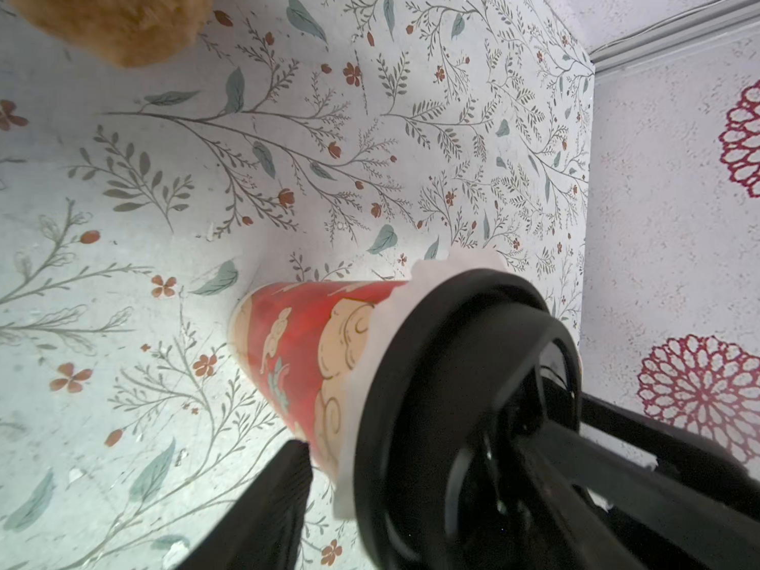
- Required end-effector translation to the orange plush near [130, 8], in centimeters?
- 10.7 cm left; 11.0 cm up; 9.4 cm forward
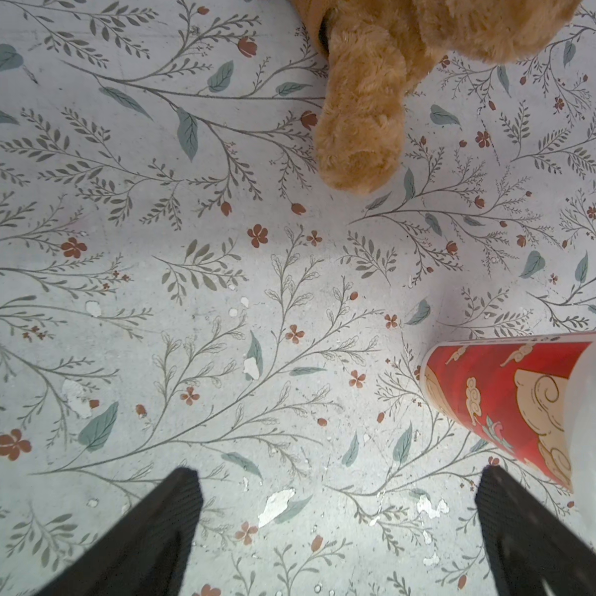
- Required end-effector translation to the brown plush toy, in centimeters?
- 2.9 cm right; 13.3 cm up; 22.4 cm forward
